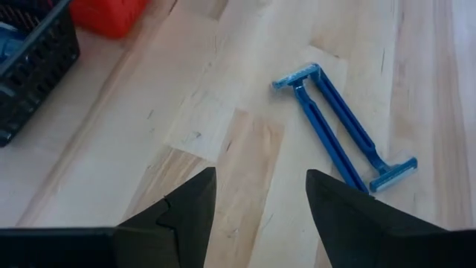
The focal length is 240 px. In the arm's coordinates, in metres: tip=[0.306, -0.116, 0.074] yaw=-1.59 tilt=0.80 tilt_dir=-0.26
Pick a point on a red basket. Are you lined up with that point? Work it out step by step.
Red basket: pixel (108, 17)
Spot straight below the gripper: (228, 204)
Offset right in the image: about -0.105 m
Offset up in the image: about 0.135 m
Image right, in the arm's axes = (cos(yaw), sin(yaw)) = (cos(-1.59), sin(-1.59)) = (-0.019, -1.000)
Image up, in the arm's axes = (-sin(yaw), cos(yaw)) = (1.000, -0.019)
Move = offset right * image right + offset up * image up = -0.105 * (-0.019, -1.000) + 0.135 * (1.000, -0.019) = (0.137, 0.102) m
Target = tip + move = (0.306, -0.116) + (0.137, 0.102) = (0.443, -0.014) m
Distance to move = sqrt(0.137^2 + 0.102^2) = 0.171 m
Lined up (within 0.02 m)? 0.171 >= 0.02, so no
